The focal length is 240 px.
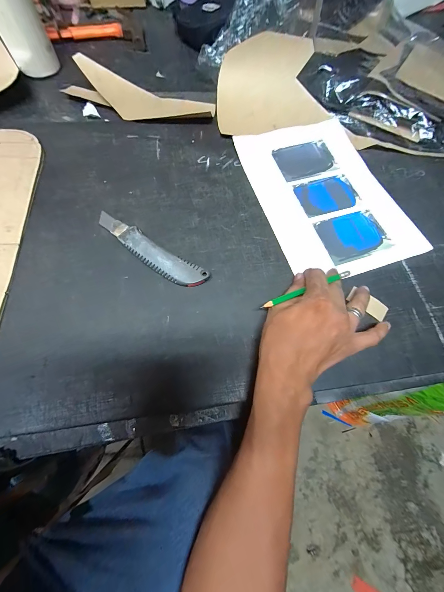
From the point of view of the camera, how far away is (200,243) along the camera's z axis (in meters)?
0.341

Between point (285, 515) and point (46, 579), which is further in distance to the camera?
point (46, 579)

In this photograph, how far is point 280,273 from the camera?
32.9 cm

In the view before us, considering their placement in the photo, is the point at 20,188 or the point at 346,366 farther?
the point at 20,188

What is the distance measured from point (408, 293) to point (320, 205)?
18.0 cm

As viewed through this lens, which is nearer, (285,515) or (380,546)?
(285,515)

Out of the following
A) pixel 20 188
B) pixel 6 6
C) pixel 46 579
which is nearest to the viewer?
pixel 46 579

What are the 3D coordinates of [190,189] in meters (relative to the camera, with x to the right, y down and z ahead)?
(-0.049, -0.170, 0.377)

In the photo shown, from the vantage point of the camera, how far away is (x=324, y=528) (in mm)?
837

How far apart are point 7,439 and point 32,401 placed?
0.050 meters

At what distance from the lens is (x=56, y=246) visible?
32.5 centimetres

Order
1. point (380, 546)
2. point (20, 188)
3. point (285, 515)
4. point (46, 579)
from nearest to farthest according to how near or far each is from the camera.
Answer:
point (285, 515) → point (46, 579) → point (20, 188) → point (380, 546)

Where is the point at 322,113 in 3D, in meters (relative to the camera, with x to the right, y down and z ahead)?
(0.194, -0.351, 0.455)

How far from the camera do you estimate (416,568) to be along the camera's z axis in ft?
2.645

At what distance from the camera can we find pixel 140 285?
12.24 inches

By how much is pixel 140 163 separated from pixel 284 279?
0.308m

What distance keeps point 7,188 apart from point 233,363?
40.8cm

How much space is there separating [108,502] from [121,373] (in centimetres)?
18.2

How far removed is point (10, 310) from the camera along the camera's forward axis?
11.27 inches

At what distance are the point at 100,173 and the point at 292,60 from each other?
1.317ft

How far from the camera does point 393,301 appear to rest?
324mm

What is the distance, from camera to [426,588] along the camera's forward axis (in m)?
0.791

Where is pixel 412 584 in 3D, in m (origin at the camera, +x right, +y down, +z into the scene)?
(0.632, 0.958, 0.786)
